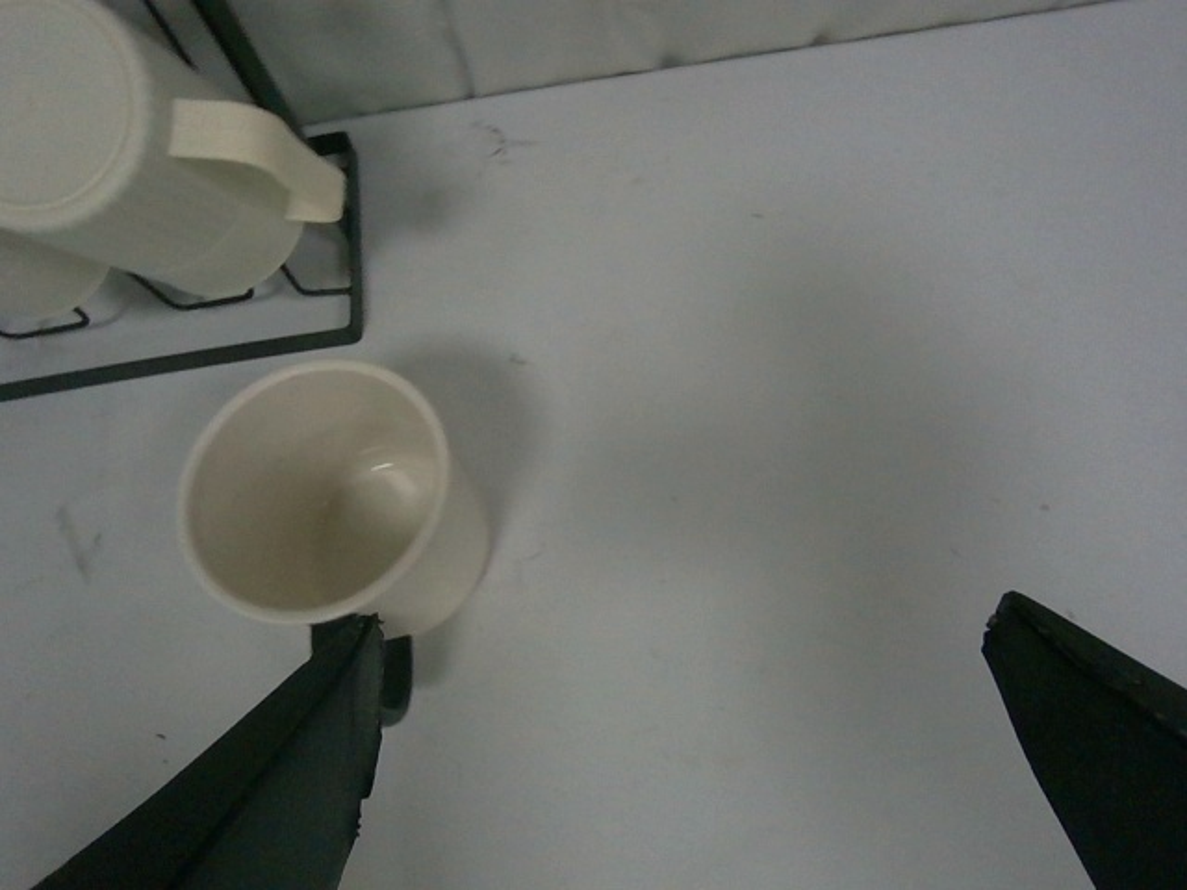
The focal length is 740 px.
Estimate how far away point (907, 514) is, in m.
0.31
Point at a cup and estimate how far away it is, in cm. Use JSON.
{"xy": [145, 175], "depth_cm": 22.4}
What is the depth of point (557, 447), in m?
0.34
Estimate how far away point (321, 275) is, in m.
0.38
